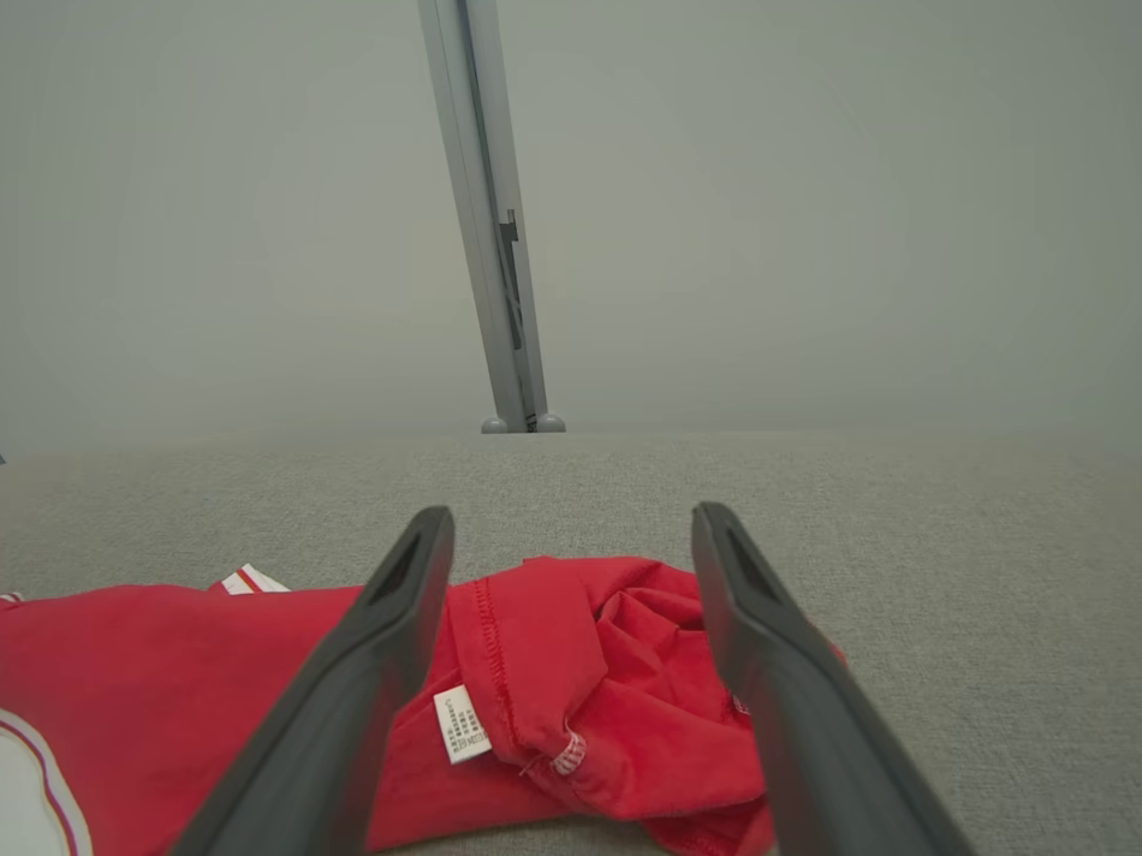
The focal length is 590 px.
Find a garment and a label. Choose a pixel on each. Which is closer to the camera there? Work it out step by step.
Garment: pixel (136, 673), depth ≈ 25.5 cm
Label: pixel (467, 739), depth ≈ 20.0 cm
Compare the depths: 20.0 < 25.5
Closer to the camera: label
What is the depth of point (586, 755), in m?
0.18
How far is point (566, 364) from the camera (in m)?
0.77
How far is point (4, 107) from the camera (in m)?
0.70
